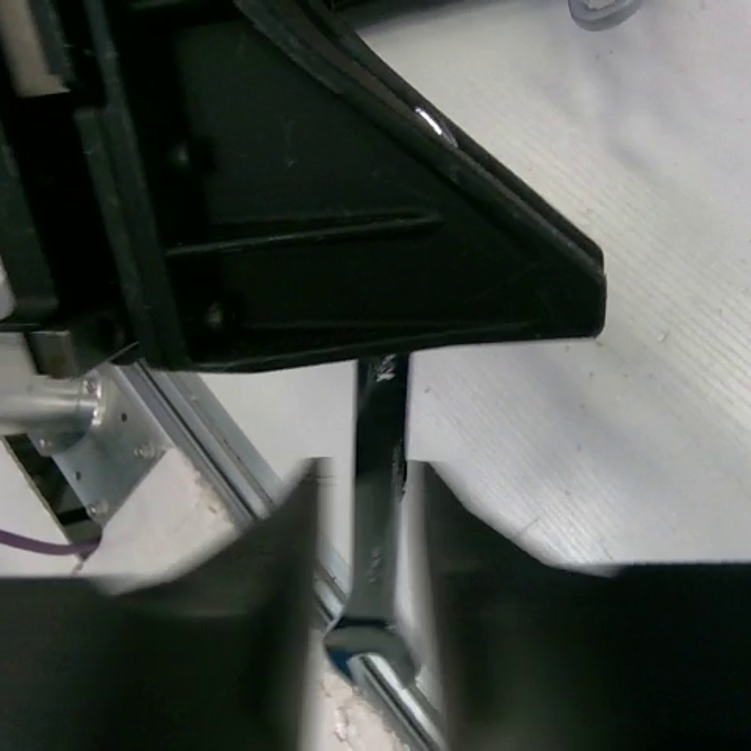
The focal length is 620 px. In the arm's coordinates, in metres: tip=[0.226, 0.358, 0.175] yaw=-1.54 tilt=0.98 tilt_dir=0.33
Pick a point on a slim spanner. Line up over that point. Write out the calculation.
Slim spanner: pixel (380, 415)
Spot straight below the gripper: (517, 447)
Offset right in the picture ≈ 0.010 m, ignoring height (the point only appears left of the landing spot because of the viewpoint)
Offset up in the picture ≈ 0.015 m
Picture right, in the arm's axes = (cos(yaw), sin(yaw)) = (cos(-1.54), sin(-1.54)) = (0.031, -1.000)
Picture up, in the arm's axes = (-sin(yaw), cos(yaw)) = (1.000, 0.031)
Move = offset right × picture right + offset up × picture up = 0.010 × (0.031, -1.000) + 0.015 × (1.000, 0.031) = (0.015, -0.010) m
Goal = tip + move = (0.226, 0.358) + (0.015, -0.010) = (0.241, 0.348) m
Distance to move = √(0.015² + (-0.010)²) = 0.018 m
Lined up before the move (within 0.02 m)? 0.018 < 0.02, so yes
